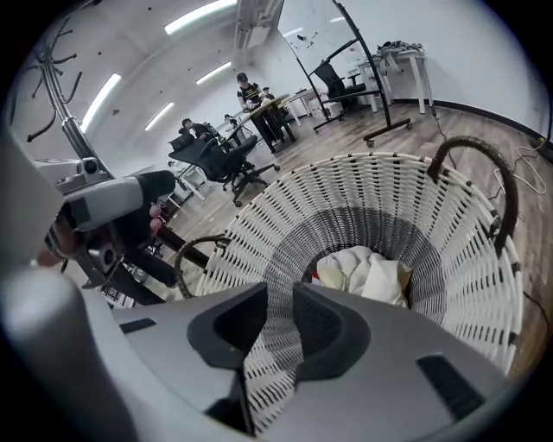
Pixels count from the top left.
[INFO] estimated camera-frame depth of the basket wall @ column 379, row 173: 0.2 m.
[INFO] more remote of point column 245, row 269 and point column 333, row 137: Point column 333, row 137.
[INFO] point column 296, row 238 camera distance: 0.4 m.
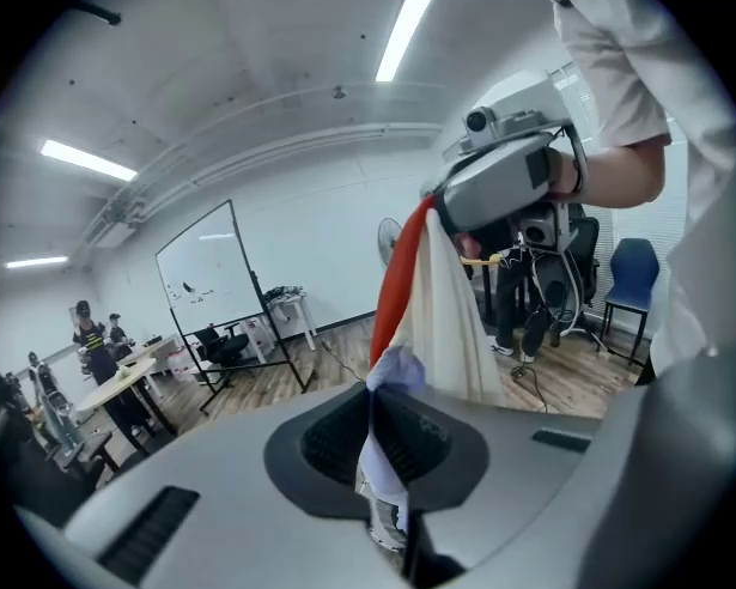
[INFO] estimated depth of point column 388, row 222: 2.5 m.
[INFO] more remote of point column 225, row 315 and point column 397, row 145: Point column 397, row 145.
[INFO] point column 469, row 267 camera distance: 2.3 m.
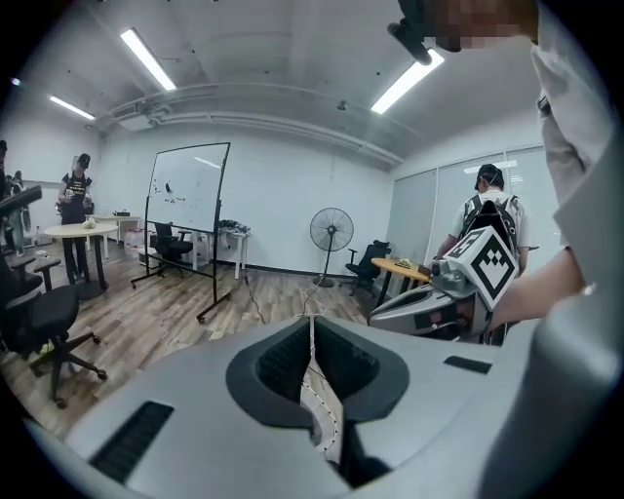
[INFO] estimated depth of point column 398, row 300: 0.2 m.
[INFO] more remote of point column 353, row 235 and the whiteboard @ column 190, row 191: Point column 353, row 235.
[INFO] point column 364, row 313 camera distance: 1.9 m.
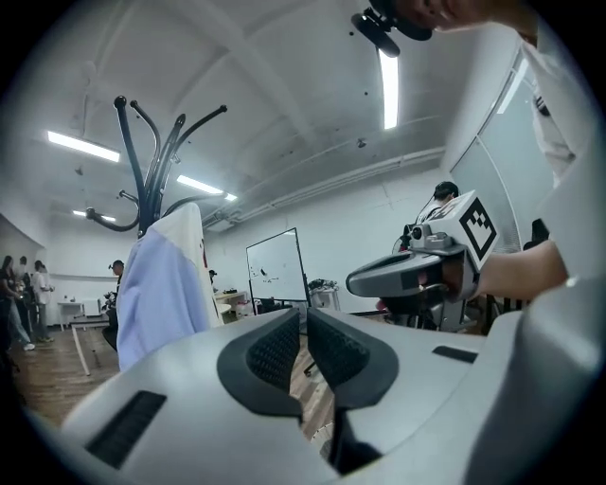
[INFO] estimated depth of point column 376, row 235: 2.6 m.
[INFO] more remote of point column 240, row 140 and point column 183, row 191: Point column 183, row 191.
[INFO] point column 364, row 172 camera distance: 2.4 m.
